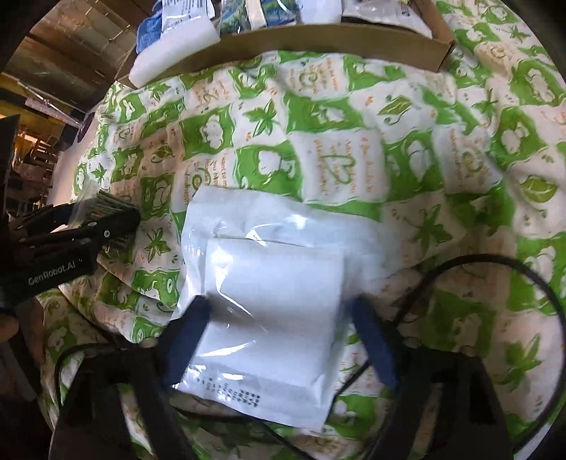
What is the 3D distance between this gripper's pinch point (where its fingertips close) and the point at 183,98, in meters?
0.18

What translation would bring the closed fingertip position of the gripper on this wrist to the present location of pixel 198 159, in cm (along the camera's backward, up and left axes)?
(-0.1, 9.0, 5.6)

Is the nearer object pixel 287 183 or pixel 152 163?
pixel 287 183

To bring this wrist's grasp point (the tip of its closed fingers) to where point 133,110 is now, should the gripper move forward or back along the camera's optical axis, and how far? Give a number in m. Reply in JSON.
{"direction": "forward", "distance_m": 0.023}

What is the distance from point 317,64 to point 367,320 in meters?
0.15

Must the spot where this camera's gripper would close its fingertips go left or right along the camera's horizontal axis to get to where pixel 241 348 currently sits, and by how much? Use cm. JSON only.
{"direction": "left", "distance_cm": 2.1}

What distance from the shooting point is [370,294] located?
98mm

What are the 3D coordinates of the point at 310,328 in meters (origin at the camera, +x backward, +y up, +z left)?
(-0.096, -0.042, -0.014)

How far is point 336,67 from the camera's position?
0.349ft

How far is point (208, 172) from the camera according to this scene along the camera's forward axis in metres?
0.12

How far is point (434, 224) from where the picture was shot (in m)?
0.09

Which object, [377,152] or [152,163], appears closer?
[377,152]

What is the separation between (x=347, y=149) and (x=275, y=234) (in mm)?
55

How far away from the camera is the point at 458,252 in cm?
8.2

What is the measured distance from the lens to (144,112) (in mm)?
151

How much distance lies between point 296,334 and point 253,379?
37 millimetres

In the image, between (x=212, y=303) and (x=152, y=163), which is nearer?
(x=212, y=303)

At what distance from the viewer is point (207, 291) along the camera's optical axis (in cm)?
10.6

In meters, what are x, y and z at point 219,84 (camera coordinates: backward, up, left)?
(-0.129, 0.117, 0.047)

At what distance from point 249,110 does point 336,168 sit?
0.226ft

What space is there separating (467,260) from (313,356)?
3.57 inches

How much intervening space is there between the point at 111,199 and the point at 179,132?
7.8cm

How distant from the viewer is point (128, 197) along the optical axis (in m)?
0.15

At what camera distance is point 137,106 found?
0.15 m

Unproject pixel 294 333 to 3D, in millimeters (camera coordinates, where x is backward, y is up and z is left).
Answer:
(-96, -44, -6)
